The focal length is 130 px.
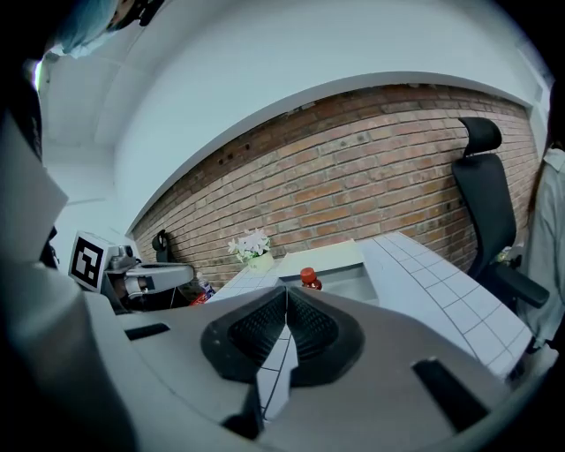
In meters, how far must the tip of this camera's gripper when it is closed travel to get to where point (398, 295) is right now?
0.302

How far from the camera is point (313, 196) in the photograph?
1.973ft

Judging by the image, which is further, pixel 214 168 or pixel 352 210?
pixel 214 168

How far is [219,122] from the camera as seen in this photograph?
1.708ft

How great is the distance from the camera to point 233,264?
0.829 metres

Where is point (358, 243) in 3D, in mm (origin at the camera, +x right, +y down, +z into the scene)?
(342, 91, 562)

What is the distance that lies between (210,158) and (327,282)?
0.910m

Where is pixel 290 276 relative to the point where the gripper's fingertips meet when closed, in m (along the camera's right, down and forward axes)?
(0.024, 0.102, 0.266)

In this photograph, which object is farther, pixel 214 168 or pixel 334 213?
pixel 214 168

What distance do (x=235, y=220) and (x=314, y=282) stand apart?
621 mm

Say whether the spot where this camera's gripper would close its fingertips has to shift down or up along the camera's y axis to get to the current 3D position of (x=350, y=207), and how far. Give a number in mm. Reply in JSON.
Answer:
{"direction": "up", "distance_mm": 127}

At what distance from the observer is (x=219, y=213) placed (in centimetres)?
78.5

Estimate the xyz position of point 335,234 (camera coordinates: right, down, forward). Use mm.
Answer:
(239, 52, 604)

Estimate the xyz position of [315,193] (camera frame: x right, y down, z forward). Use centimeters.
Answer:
(14.5, -13.7, 59.7)

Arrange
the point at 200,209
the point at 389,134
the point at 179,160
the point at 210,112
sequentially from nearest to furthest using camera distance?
1. the point at 389,134
2. the point at 210,112
3. the point at 179,160
4. the point at 200,209

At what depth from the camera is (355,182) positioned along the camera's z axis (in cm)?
53.5

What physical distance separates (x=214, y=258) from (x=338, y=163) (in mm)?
958

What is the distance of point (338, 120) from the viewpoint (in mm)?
497

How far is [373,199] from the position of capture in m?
0.522

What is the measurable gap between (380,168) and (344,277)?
0.493 m

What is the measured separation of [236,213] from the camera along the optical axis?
746 millimetres

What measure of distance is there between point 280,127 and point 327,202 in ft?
1.442

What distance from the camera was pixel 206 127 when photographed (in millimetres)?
549

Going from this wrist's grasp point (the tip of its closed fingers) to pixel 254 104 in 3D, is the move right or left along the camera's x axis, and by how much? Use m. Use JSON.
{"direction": "left", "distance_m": 0.120}

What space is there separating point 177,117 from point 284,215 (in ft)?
3.245

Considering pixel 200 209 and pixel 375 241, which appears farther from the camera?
pixel 200 209

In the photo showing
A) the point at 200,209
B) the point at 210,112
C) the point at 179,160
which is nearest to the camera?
the point at 210,112
